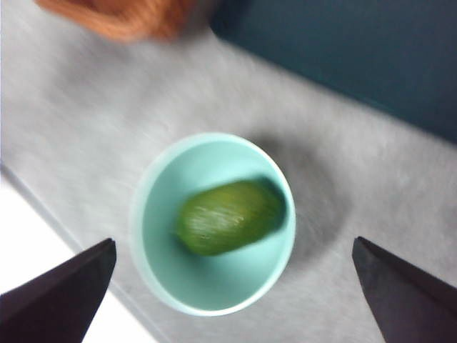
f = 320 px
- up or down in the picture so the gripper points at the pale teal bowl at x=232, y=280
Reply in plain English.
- Needs to go down.
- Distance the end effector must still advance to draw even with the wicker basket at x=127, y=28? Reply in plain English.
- About 203 mm, forward only.
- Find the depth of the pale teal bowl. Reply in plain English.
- That's 239 mm.
